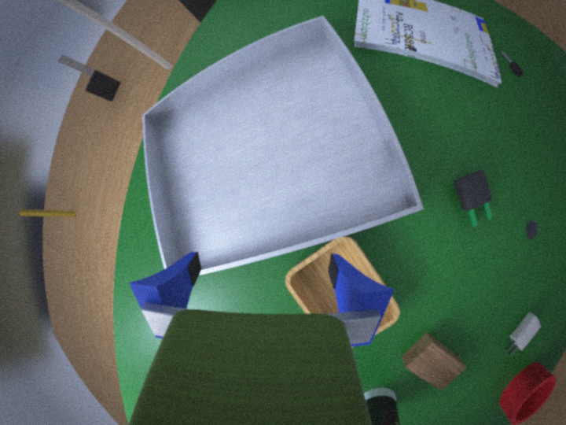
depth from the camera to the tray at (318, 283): 21.9 centimetres.
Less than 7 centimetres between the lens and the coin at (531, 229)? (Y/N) N.
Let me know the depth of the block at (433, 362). 15.9 centimetres.
